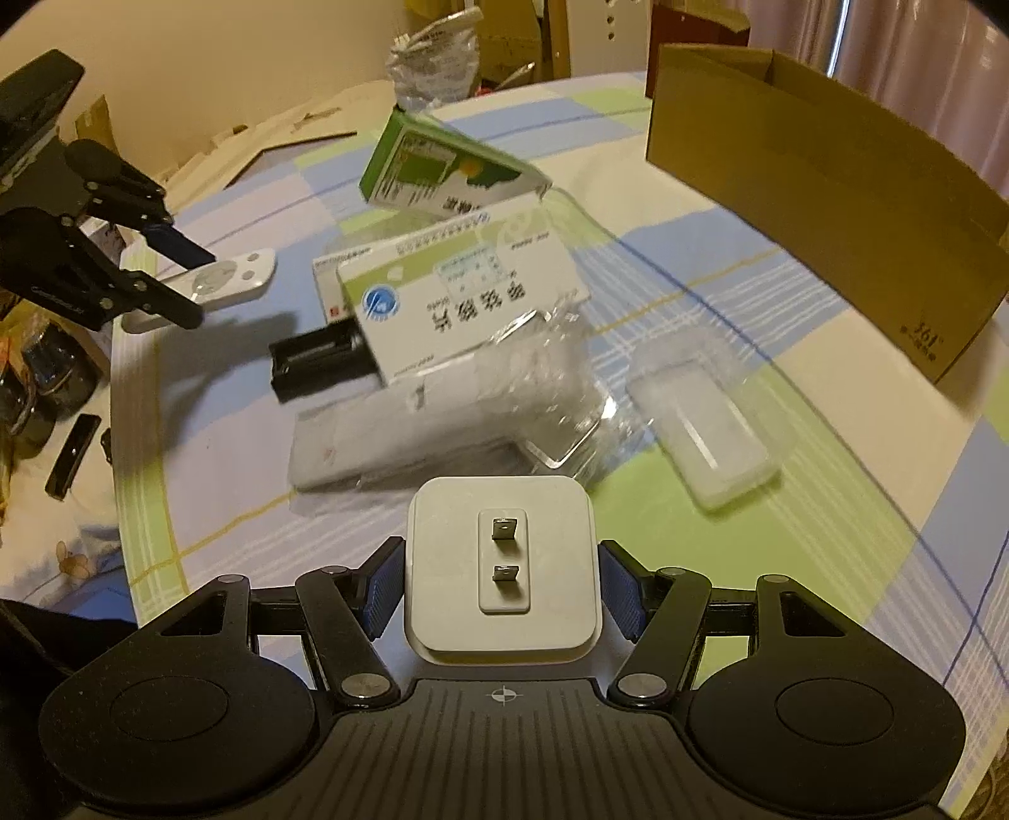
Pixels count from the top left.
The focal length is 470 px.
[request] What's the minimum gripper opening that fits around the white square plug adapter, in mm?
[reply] 51
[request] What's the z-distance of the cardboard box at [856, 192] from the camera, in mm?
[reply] 228
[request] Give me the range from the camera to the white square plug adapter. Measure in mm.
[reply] 122
